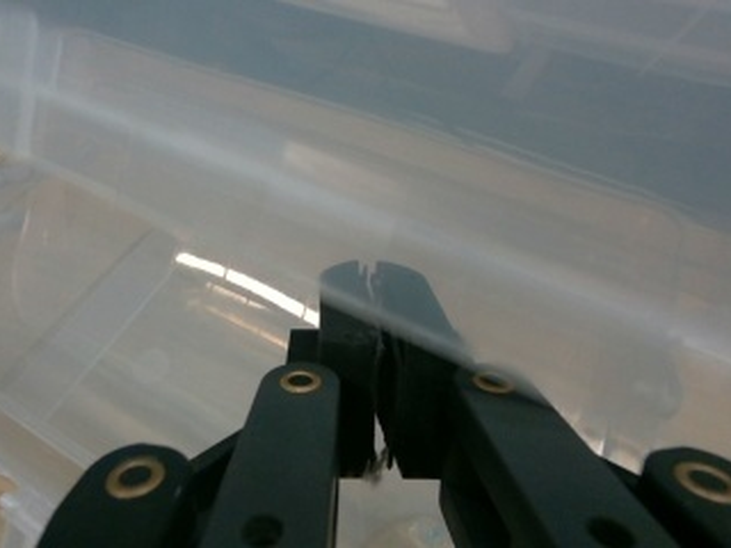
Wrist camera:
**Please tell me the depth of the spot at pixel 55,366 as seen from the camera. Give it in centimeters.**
28.1 cm

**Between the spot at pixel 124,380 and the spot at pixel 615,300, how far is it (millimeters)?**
257 mm

